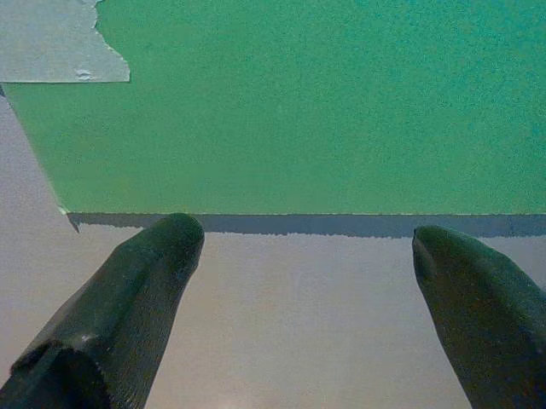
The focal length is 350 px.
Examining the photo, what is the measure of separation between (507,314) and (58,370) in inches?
3.06

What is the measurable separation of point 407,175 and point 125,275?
18.0 cm

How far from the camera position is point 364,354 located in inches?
14.45

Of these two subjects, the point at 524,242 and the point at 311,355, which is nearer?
the point at 524,242

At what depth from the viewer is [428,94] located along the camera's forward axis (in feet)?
0.585

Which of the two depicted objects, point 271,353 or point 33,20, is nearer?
point 33,20

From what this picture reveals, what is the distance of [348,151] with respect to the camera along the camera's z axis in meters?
0.195

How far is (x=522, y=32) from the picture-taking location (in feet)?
0.542

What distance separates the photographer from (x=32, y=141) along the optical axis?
182mm

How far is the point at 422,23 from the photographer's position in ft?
0.523

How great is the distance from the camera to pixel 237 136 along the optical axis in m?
0.186

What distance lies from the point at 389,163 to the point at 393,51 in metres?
0.062

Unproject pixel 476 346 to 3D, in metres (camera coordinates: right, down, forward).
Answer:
(0.042, 0.030, 0.072)

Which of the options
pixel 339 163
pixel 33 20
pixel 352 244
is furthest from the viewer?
pixel 352 244

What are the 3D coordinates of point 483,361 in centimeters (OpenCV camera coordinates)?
(4.2, 3.2, 7.0)

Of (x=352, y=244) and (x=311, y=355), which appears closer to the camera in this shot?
(x=352, y=244)

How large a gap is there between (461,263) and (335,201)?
14.1 cm

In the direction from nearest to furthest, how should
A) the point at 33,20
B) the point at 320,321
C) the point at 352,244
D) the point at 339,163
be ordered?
1. the point at 33,20
2. the point at 339,163
3. the point at 352,244
4. the point at 320,321

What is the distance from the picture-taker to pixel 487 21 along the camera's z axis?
0.162 metres

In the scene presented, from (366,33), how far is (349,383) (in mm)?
391

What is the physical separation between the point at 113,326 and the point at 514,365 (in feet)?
0.233

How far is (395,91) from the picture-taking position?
0.577 feet

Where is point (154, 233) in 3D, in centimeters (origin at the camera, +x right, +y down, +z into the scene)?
(-2.9, 0.7, 8.5)
